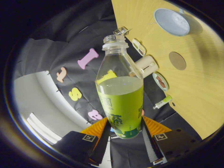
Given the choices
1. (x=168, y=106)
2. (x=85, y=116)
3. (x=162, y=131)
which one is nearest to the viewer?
(x=162, y=131)

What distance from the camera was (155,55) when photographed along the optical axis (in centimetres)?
45.6

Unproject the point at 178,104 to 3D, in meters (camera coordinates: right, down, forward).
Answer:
(0.660, 0.245, 0.505)

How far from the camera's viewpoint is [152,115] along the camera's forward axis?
80.2 centimetres

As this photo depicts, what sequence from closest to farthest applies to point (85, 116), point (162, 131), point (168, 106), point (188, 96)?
point (162, 131)
point (188, 96)
point (168, 106)
point (85, 116)

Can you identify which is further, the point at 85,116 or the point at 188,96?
the point at 85,116

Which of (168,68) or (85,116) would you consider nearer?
(168,68)

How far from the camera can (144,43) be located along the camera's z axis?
0.466m

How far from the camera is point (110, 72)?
7.5 cm

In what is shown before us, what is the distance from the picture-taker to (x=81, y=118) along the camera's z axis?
1134 millimetres

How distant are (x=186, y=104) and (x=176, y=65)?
384mm

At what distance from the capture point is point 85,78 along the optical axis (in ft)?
2.882

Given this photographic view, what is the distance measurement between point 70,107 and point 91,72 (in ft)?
2.676

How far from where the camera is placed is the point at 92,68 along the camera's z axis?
2.745ft

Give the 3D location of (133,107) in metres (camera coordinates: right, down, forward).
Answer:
(0.024, 0.031, 0.080)

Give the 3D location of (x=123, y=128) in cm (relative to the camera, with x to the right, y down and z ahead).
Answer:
(1.4, 7.5, 9.2)

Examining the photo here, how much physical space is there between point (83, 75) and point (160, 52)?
835 mm

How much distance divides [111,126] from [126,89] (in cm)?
8.5

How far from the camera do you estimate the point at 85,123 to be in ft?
3.762

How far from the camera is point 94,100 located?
930mm

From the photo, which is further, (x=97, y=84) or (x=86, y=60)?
(x=86, y=60)

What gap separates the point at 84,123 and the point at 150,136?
4.734 ft

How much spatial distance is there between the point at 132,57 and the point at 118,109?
736mm
